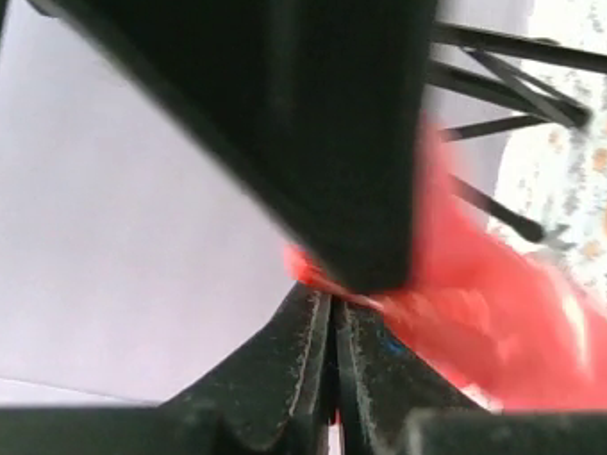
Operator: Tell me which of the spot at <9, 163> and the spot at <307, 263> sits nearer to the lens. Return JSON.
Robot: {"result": "spot at <307, 263>"}
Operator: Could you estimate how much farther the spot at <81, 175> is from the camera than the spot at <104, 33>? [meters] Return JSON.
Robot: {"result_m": 0.511}
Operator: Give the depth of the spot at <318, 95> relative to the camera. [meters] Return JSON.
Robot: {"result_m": 0.105}
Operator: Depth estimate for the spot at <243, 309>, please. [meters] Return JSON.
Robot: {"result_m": 0.644}
